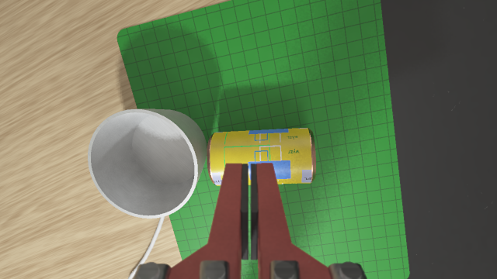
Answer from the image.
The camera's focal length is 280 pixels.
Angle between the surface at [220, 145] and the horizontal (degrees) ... 44 degrees
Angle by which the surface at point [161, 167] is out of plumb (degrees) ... 90 degrees
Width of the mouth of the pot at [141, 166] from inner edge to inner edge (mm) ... 120 millimetres
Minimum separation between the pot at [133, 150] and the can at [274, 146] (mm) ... 7 millimetres
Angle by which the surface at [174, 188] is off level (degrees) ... 82 degrees
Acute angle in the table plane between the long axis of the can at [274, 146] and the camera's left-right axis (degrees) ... 4 degrees
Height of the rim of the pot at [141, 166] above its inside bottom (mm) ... 73 millimetres
